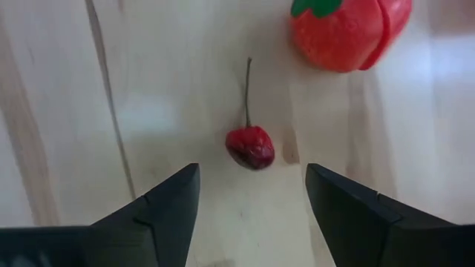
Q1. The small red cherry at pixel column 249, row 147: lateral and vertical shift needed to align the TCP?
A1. 0.4 cm left, then 1.1 cm up

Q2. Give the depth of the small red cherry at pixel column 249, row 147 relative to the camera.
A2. 11.0 cm

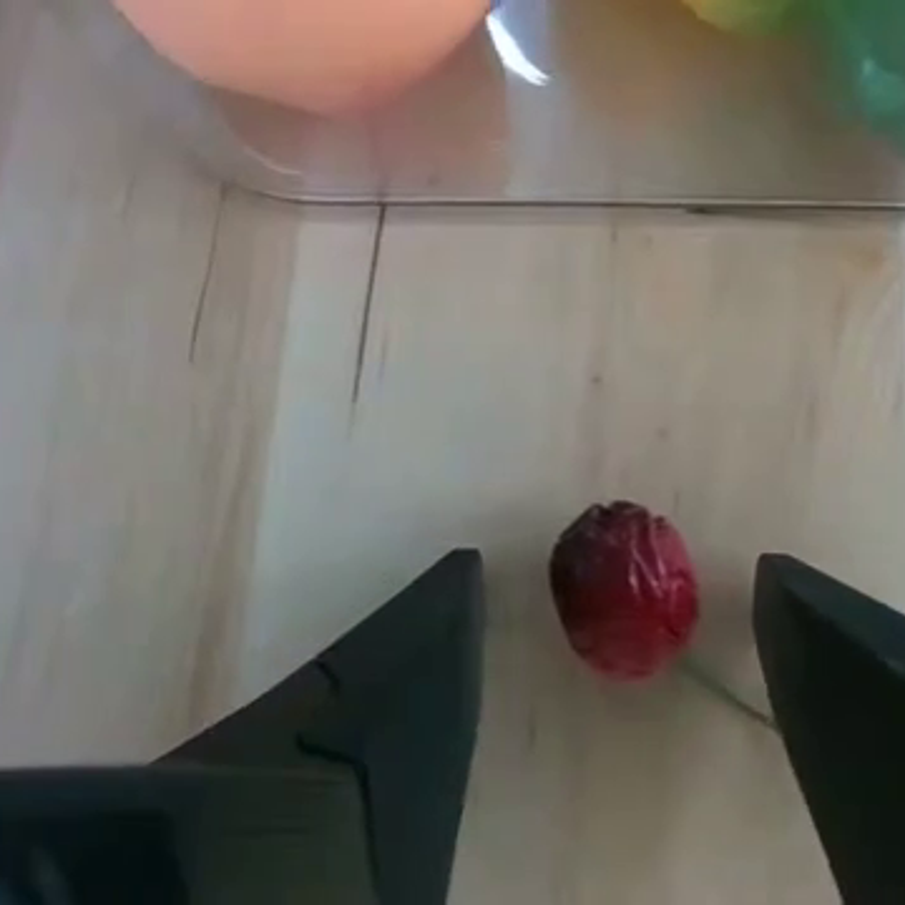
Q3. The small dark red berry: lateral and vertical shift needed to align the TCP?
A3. 0.3 cm left, then 0.8 cm up

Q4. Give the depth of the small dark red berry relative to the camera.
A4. 9.3 cm

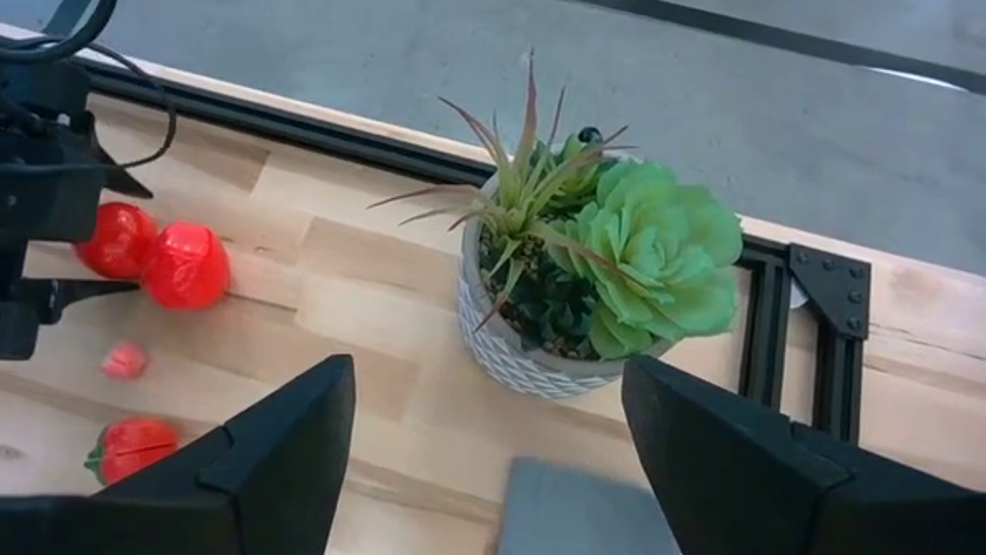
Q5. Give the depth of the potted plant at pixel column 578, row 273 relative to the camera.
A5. 24.8 cm

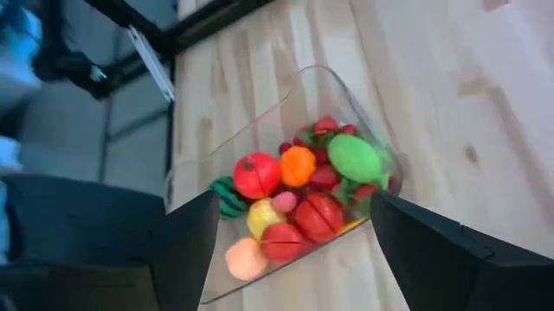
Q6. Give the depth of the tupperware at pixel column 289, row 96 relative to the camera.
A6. 43.5 cm

